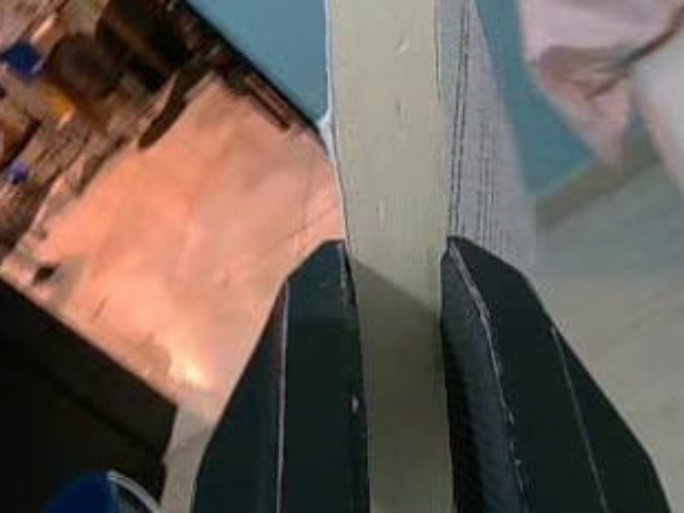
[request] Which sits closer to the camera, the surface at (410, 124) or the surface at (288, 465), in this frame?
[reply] The surface at (288, 465)
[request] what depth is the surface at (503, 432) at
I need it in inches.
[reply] Roughly 3.0 in
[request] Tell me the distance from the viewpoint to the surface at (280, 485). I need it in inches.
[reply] Roughly 2.8 in
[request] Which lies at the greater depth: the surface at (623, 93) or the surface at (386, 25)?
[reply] The surface at (623, 93)
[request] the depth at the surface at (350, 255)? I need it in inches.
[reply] Roughly 4.0 in
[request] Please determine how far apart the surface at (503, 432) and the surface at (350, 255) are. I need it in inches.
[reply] Roughly 1.2 in
